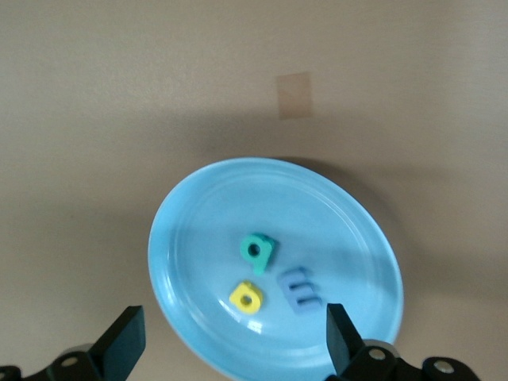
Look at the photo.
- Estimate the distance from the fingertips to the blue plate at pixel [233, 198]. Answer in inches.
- Approximately 3.6 inches
